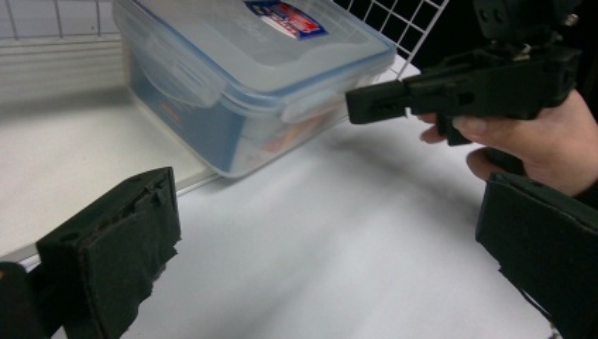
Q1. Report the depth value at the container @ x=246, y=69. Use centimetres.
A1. 15.9

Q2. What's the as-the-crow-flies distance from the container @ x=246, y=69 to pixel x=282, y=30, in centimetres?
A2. 6.1

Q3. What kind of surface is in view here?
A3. It is a plain white surface, with white wire mesh along the back.

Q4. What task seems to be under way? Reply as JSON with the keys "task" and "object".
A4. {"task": "handling or moving an item with grippers", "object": "clear plastic container with a lid"}

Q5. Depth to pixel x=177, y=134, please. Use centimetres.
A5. 19.9

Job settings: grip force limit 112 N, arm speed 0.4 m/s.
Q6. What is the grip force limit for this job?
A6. The grip force limit is 112 N.

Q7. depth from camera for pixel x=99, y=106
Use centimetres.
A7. 19.3

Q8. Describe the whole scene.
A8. A clear, blue-tinted plastic container with a clip-on lid sits tilted over a white surface, with white wire mesh behind it. A hand on the right holds a black gripper-like tool near the container. Two dark gripper jaws show at the left and right edges of the view.

